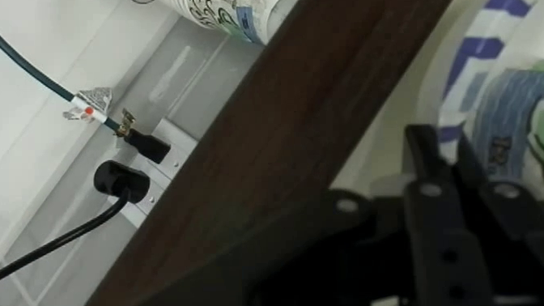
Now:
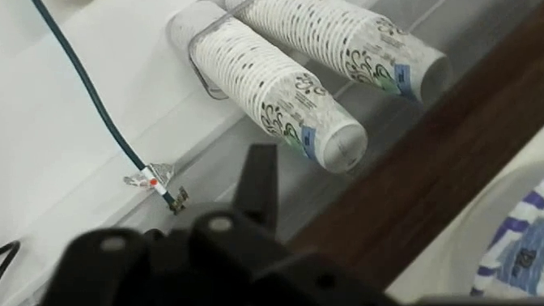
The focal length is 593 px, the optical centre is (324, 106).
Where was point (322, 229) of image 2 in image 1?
[239, 118]
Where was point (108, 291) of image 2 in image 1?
on the gripper
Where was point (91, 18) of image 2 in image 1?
out of view
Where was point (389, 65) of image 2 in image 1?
out of view
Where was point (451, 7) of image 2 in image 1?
out of view
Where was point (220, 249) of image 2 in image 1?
on the gripper
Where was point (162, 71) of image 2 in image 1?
out of view
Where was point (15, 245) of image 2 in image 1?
out of view
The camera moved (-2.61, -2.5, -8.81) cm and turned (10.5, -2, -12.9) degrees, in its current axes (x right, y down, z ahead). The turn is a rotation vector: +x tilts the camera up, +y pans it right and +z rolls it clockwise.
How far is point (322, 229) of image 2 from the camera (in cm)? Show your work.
In image 1: (239, 118)
Lens distortion: small
Corrected for the turn = (239, 118) rotated by (-10.5, 2, 12.9) degrees = (246, 210)
Parallax in x = 246 - 322 = -76 px
Pixels from centre = 246 - 324 = -78 px
Depth = (focal length · move right - pixels from centre · move ahead) / parallax = (593 · (-2.61) - (-78) · (-8.81)) / (-76) = (-1547.73 - 687.18) / (-76) = -2234.91 / (-76) = 29.4 cm
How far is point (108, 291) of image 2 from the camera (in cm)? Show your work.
In image 1: it moves with the camera, so can't triangulate
Depth ≈ 9.5 cm
